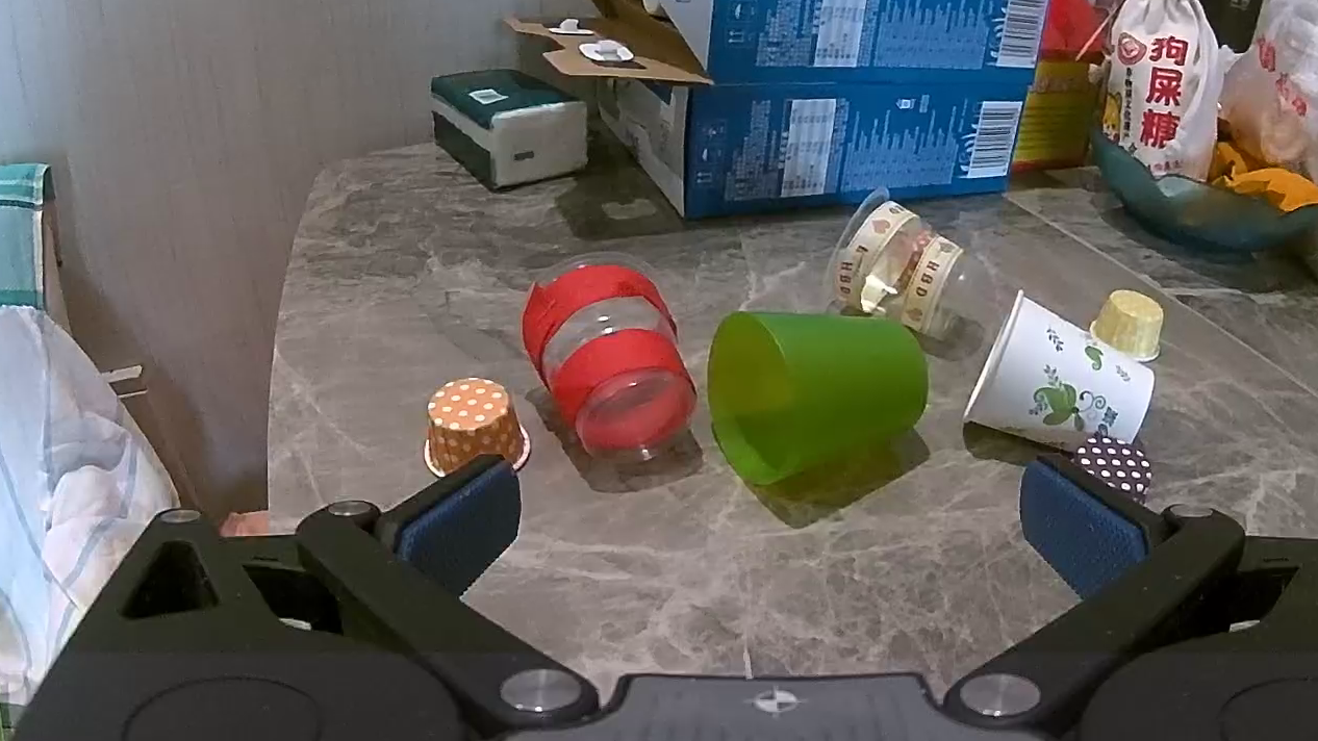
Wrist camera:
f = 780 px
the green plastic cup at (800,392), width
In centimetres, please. 6 cm
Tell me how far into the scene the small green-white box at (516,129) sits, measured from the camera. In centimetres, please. 55 cm
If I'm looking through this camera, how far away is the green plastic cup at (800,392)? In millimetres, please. 289 mm
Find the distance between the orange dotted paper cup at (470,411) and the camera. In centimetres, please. 30 cm
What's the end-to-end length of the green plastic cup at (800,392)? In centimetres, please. 9 cm
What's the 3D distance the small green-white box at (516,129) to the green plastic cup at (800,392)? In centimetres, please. 36 cm
